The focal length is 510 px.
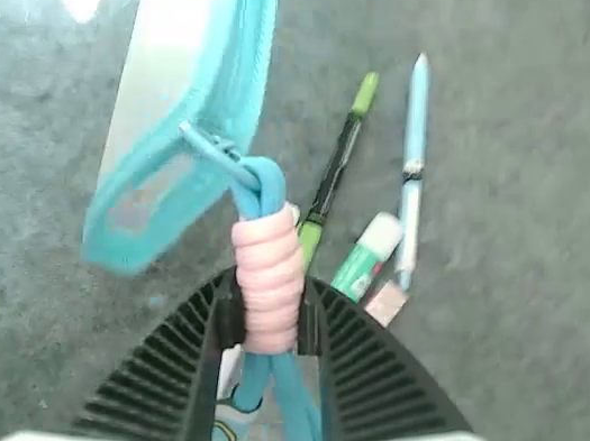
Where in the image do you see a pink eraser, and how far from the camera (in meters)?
(384, 302), 0.290 meters

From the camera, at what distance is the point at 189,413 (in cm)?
8.8

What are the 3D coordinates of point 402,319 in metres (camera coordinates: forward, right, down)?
(0.303, 0.064, 0.059)

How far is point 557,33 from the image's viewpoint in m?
0.341

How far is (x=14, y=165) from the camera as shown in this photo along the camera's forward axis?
282mm

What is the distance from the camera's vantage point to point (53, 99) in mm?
290

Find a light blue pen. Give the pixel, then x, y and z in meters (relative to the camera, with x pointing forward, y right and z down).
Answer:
[415,163], at (0.309, 0.074, -0.035)

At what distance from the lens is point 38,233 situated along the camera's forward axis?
0.917ft

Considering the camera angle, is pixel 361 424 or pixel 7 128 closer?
pixel 361 424

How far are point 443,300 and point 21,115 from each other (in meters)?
0.266

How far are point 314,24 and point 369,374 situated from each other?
26.9cm

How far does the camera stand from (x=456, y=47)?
32.9cm

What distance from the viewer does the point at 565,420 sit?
31.2 cm

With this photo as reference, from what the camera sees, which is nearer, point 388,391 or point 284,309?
point 388,391

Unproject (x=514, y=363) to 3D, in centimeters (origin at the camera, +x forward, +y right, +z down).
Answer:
(31.0, 13.4, 8.7)

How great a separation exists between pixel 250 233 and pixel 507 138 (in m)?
0.253

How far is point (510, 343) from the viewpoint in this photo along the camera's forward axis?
0.311m

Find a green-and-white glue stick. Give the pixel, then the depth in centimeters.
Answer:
(362, 258), 29.0 centimeters

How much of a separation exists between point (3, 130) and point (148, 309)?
0.128m

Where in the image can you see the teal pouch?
(188,107)

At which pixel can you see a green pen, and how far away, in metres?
[338, 168], 0.303 metres

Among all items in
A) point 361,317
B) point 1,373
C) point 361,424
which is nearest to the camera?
point 361,424
